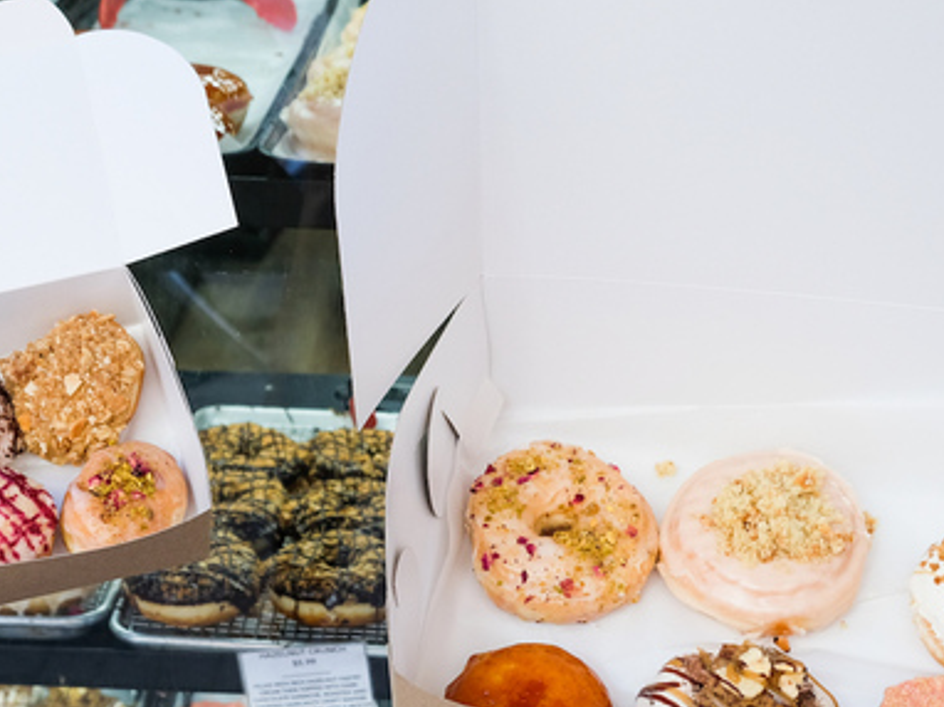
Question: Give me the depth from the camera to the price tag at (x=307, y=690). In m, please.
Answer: 1.049

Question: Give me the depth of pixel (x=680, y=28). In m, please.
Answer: 0.855

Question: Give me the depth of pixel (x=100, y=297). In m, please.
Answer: 0.953

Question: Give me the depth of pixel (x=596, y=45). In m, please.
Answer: 0.866

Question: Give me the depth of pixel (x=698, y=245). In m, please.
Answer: 0.925

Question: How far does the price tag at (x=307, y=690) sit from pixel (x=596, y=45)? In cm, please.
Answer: 42.2

